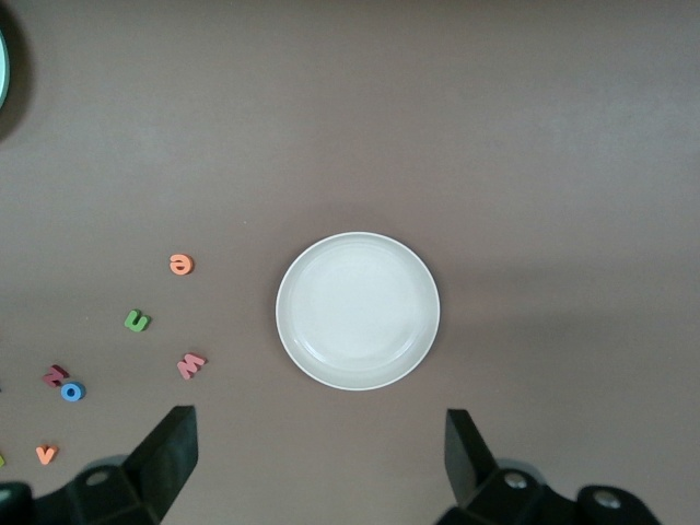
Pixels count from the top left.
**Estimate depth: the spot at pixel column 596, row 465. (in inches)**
It's roughly 22.5 inches from the lens.

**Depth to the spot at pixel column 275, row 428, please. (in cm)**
56.1 centimeters.

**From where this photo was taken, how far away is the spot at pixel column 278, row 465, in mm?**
Estimated at 570 millimeters.

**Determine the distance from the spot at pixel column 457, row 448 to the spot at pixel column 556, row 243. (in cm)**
Roughly 46.0 centimeters in a straight line.

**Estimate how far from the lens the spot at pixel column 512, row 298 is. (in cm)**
I'd estimate 53.4 centimeters.

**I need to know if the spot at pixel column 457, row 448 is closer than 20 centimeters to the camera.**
Yes.

